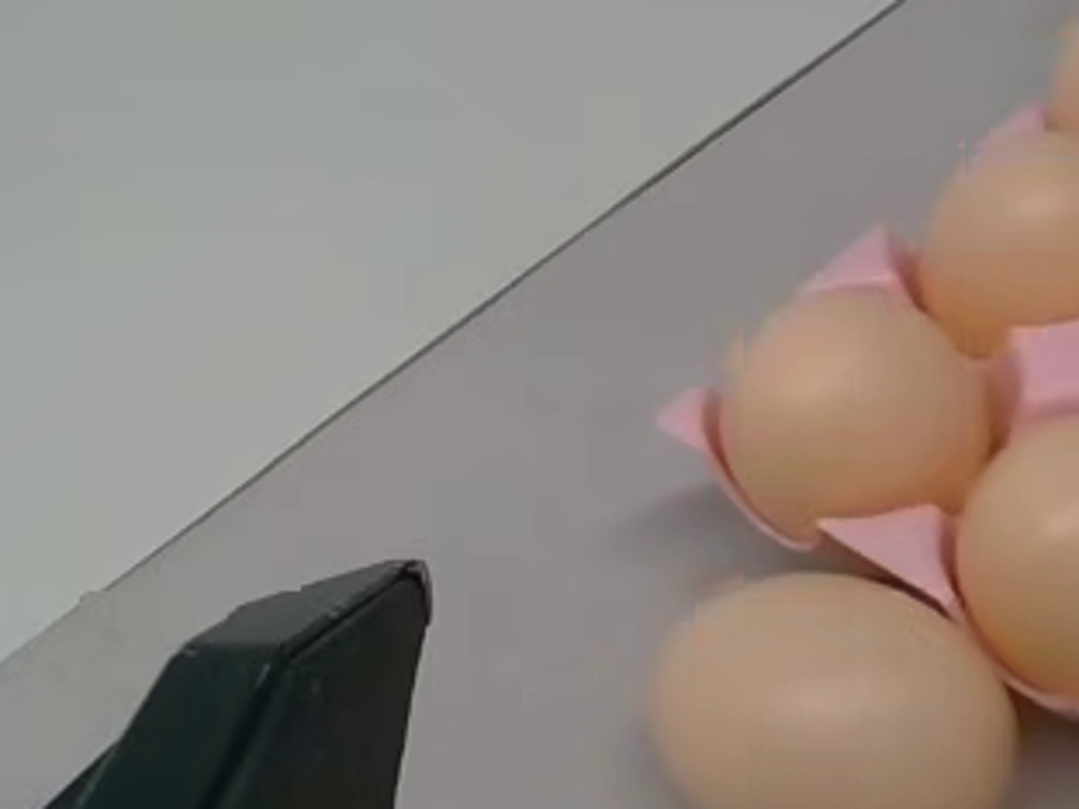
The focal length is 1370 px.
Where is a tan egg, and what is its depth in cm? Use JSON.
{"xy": [831, 724], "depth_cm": 16.0}
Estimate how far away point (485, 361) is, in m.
0.260
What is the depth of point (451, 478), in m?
0.238
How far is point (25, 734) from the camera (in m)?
0.207
